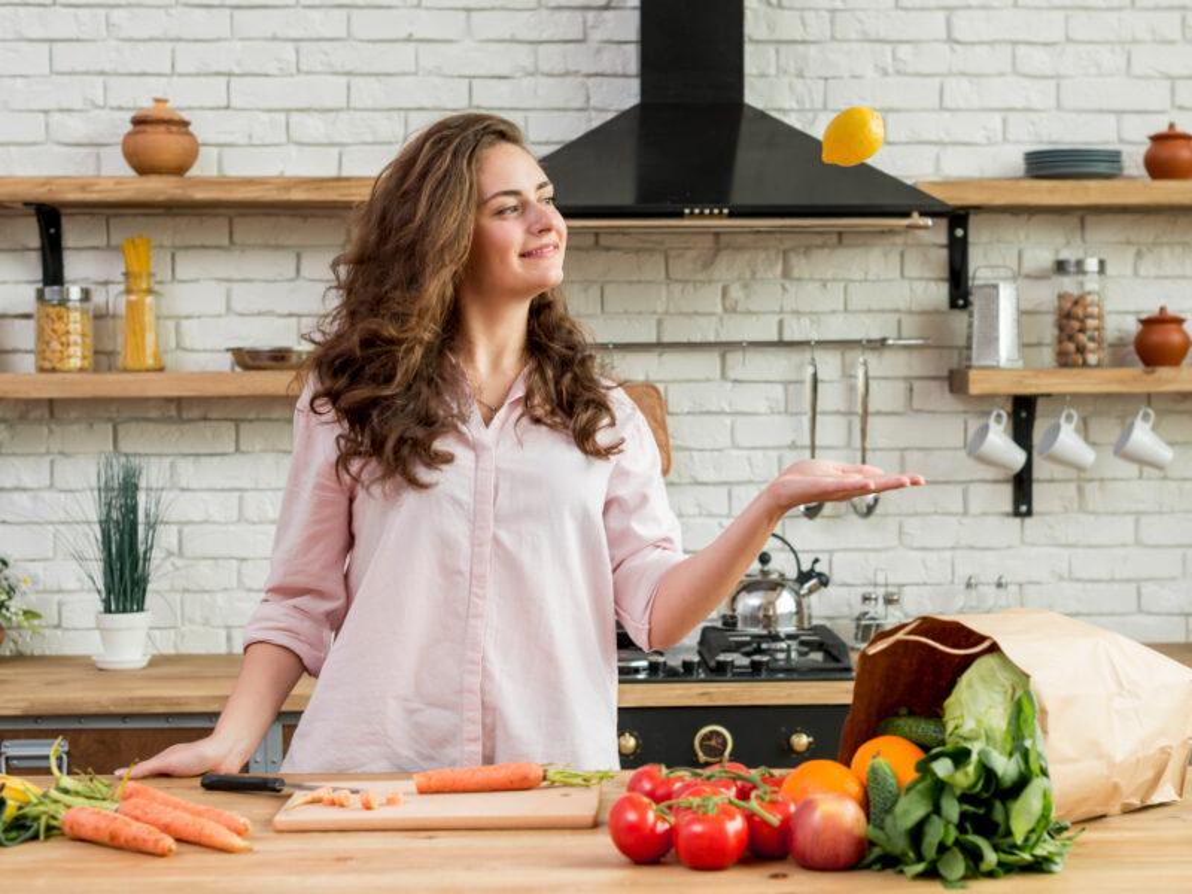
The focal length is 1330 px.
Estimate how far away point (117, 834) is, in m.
1.35
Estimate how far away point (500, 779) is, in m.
1.51
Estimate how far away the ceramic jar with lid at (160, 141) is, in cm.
309.0
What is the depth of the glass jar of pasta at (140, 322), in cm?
318.0
